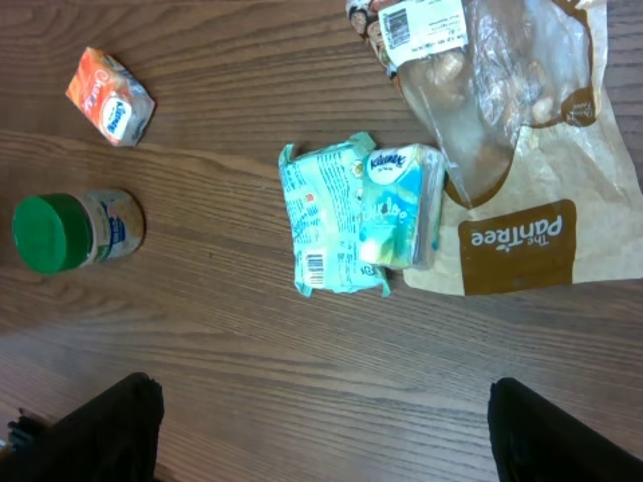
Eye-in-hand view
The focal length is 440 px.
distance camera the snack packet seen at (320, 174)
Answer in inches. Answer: ~11.9 inches
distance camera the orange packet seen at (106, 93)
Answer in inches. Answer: ~14.6 inches
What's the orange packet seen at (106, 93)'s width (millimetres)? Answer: ~53 millimetres
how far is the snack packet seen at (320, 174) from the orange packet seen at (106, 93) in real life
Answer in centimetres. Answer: ~21.4 centimetres
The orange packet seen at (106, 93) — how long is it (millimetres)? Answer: ~76 millimetres
